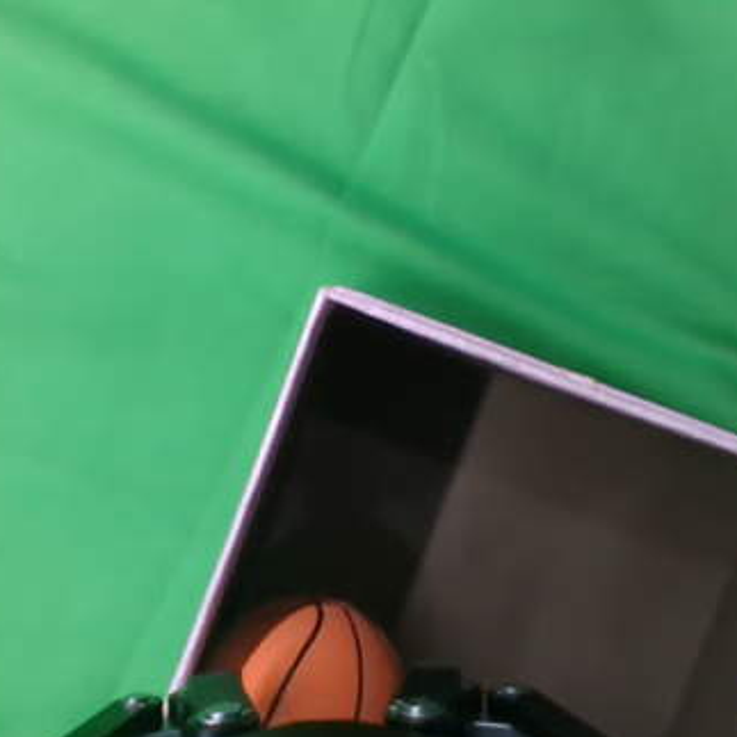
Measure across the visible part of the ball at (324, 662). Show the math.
Real size ~ 5.1 cm
Edge pixels: (211, 665), (398, 661)
Size in the image = sqrt((398 - 211)**2 + (665 - 661)**2) = 187 px
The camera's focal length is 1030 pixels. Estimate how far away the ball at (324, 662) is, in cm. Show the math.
Distance = focal length * real size / size in the image = 1030 * 5.1 / 187 = 28.1 cm
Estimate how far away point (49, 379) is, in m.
0.334
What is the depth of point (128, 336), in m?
0.334
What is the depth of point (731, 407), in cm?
32.7
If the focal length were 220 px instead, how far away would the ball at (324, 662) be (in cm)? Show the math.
Distance = focal length * real size / size in the image = 220 * 5.1 / 187 = 6.0 cm
